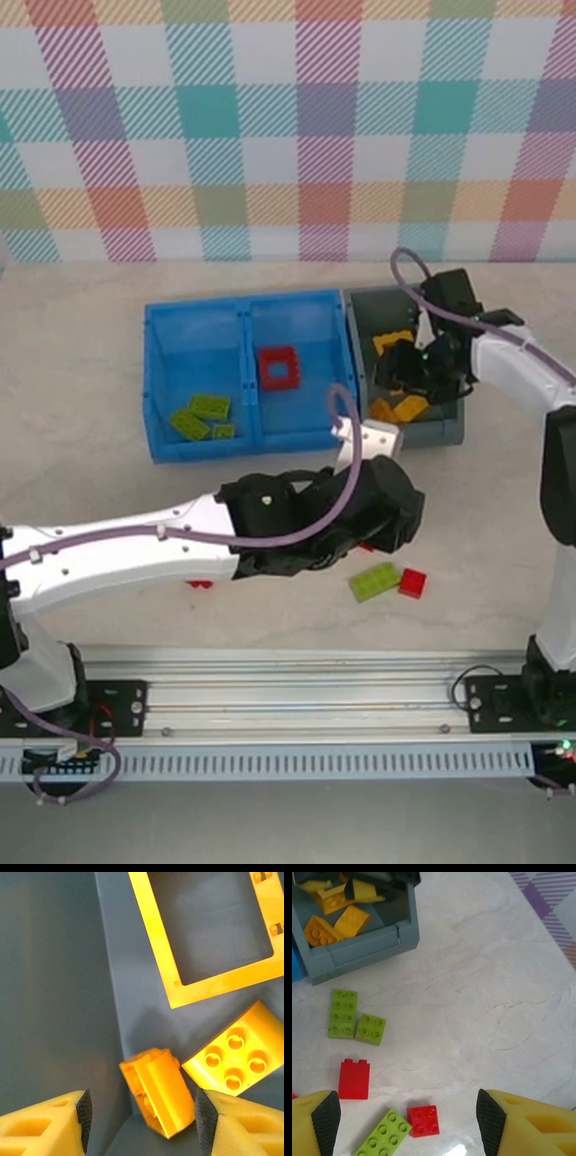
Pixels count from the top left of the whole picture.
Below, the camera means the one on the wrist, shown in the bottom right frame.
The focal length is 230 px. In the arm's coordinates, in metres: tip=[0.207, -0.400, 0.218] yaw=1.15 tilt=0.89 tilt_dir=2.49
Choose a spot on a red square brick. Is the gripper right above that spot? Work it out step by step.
Red square brick: pixel (423, 1120)
Going straight down, the gripper lands at: (360, 1110)
Gap right in the image ≈ 0.070 m
Gap up in the image ≈ -0.011 m
Image right, in the arm's axes = (cos(yaw), sin(yaw)) = (cos(1.15), sin(1.15)) = (0.408, 0.913)
Image up, in the arm's axes = (-sin(yaw), cos(yaw)) = (-0.913, 0.408)
Move = gap right · image right + gap up · image up = 0.070 · (0.408, 0.913) + (-0.011) · (-0.913, 0.408) = (0.039, 0.059) m
Target = tip + move = (0.207, -0.400) + (0.039, 0.059) = (0.246, -0.341) m
Length of the move = √(0.039² + 0.059²) = 0.071 m
Lined up (within 0.02 m)? 0.071 ≥ 0.02, so no
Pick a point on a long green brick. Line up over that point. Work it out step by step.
Long green brick: pixel (383, 1135)
Going straight down, the gripper lands at: (360, 1110)
Gap right in the image ≈ 0.024 m
Gap up in the image ≈ -0.026 m
Image right, in the arm's axes = (cos(yaw), sin(yaw)) = (cos(1.15), sin(1.15)) = (0.408, 0.913)
Image up, in the arm's axes = (-sin(yaw), cos(yaw)) = (-0.913, 0.408)
Move = gap right · image right + gap up · image up = 0.024 · (0.408, 0.913) + (-0.026) · (-0.913, 0.408) = (0.034, 0.011) m
Target = tip + move = (0.207, -0.400) + (0.034, 0.011) = (0.241, -0.389) m
Length of the move = √(0.034² + 0.011²) = 0.036 m
Lined up already (within 0.02 m)? 0.036 ≥ 0.02, so no
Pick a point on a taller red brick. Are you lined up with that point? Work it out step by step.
Taller red brick: pixel (353, 1079)
Going straight down, the gripper lands at: (360, 1110)
Gap right in the image ≈ -0.011 m
Gap up in the image ≈ 0.030 m
Image right, in the arm's axes = (cos(yaw), sin(yaw)) = (cos(1.15), sin(1.15)) = (0.408, 0.913)
Image up, in the arm's axes = (-sin(yaw), cos(yaw)) = (-0.913, 0.408)
Move = gap right · image right + gap up · image up = -0.011 · (0.408, 0.913) + 0.030 · (-0.913, 0.408) = (-0.032, 0.002) m
Target = tip + move = (0.207, -0.400) + (-0.032, 0.002) = (0.175, -0.398) m
Length of the move = √((-0.032)² + 0.002²) = 0.032 m
Lined up (within 0.02 m)? 0.032 ≥ 0.02, so no
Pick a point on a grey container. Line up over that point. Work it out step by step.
Grey container: pixel (362, 943)
Going straight down, the gripper lands at: (360, 1110)
Gap right in the image ≈ -0.017 m
Gap up in the image ≈ 0.184 m
Image right, in the arm's axes = (cos(yaw), sin(yaw)) = (cos(1.15), sin(1.15)) = (0.408, 0.913)
Image up, in the arm's axes = (-sin(yaw), cos(yaw)) = (-0.913, 0.408)
Move = gap right · image right + gap up · image up = -0.017 · (0.408, 0.913) + 0.184 · (-0.913, 0.408) = (-0.175, 0.060) m
Target = tip + move = (0.207, -0.400) + (-0.175, 0.060) = (0.032, -0.340) m
Length of the move = √((-0.175)² + 0.060²) = 0.185 m
Lined up already (within 0.02 m)? 0.185 ≥ 0.02, so no
